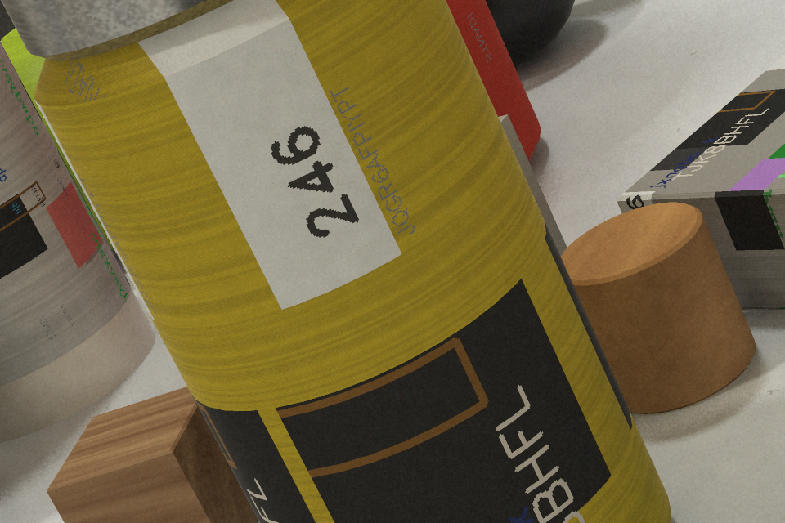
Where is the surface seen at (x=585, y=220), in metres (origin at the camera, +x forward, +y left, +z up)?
(0.488, -0.046, 0.010)

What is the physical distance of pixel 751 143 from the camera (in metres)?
0.410

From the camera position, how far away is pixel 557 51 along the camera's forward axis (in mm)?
622

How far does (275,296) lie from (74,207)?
0.782 feet

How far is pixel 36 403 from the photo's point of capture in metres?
0.518

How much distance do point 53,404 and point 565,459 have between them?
234 millimetres

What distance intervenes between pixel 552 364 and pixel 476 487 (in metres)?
0.022

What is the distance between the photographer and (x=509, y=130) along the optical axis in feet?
1.380

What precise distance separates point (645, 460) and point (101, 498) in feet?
0.392

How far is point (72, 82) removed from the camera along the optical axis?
0.965 feet

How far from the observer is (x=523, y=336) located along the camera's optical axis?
30.8cm

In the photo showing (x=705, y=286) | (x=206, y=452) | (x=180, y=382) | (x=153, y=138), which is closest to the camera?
(x=153, y=138)

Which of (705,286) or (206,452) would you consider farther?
(206,452)

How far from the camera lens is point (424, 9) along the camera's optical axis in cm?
29.9

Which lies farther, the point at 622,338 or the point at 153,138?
the point at 622,338

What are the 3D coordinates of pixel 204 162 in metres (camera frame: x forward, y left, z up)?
(0.287, 0.026, 0.014)

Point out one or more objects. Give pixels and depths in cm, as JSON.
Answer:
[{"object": "cylinder", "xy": [661, 306], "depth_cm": 37.4}]

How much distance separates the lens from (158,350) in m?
0.535
